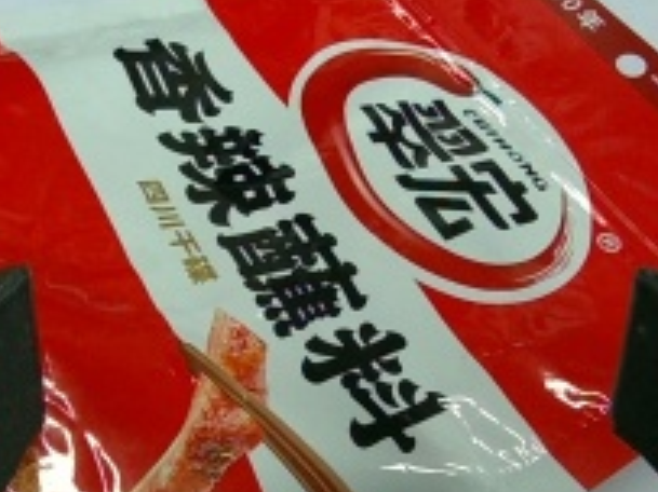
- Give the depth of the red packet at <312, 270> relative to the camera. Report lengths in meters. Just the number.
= 0.147
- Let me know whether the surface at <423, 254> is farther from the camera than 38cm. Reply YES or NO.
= NO.
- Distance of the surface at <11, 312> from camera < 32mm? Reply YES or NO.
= NO.
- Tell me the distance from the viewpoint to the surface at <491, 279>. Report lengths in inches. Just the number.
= 6.2
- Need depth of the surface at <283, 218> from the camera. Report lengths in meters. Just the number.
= 0.152
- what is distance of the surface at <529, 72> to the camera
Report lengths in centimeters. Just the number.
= 19.7
